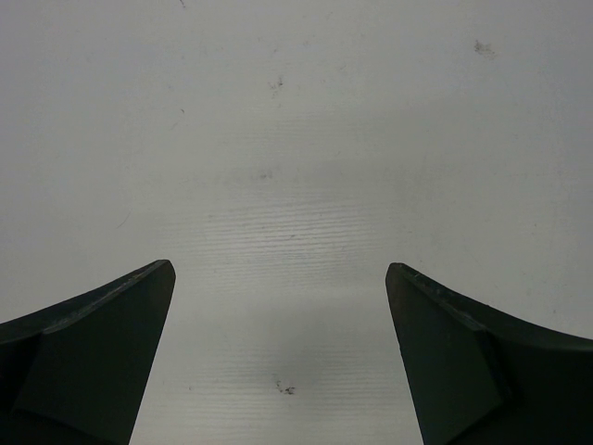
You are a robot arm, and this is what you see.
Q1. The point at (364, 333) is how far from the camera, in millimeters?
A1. Close to 304 mm.

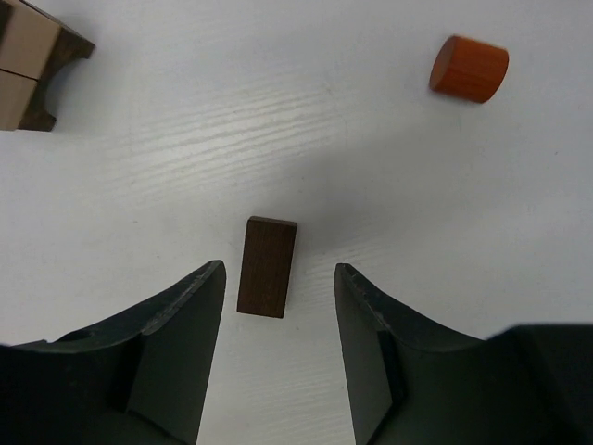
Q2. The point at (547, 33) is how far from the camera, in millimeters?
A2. Close to 205 mm.

